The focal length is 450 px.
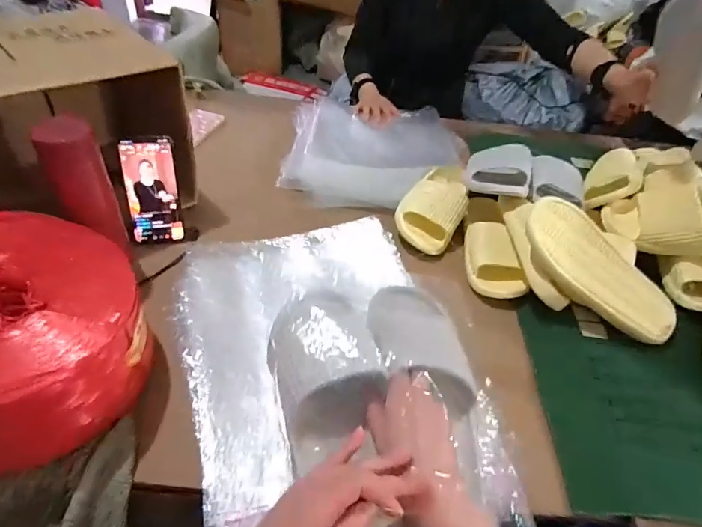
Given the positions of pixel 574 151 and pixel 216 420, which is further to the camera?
pixel 574 151

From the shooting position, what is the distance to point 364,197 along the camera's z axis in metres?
0.866

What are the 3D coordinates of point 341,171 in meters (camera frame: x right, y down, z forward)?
(-0.018, -0.181, 0.893)

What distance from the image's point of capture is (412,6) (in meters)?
1.216

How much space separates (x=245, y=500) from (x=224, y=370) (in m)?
0.146

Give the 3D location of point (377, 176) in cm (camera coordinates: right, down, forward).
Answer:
(5.2, -17.2, 89.1)

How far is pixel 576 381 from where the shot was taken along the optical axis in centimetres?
62.0

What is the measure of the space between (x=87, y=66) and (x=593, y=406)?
0.823 m

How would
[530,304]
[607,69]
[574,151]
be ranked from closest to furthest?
[530,304]
[607,69]
[574,151]

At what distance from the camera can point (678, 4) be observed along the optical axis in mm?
657

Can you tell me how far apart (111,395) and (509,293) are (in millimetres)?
553

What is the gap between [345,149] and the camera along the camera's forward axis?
37.60 inches

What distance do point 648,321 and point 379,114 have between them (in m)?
0.760

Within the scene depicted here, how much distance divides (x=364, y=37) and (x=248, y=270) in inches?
37.83

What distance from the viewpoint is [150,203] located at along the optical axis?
706 millimetres

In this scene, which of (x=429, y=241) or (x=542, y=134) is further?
(x=542, y=134)

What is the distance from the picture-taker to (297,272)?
0.650 meters

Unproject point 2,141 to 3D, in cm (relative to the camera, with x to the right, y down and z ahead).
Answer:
(-61.1, -21.4, 79.3)

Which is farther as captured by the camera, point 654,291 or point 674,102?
point 674,102

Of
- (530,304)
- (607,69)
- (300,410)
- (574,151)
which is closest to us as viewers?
(300,410)

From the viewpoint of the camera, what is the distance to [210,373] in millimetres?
528

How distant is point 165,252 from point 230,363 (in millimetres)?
286

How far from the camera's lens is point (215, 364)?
21.05 inches
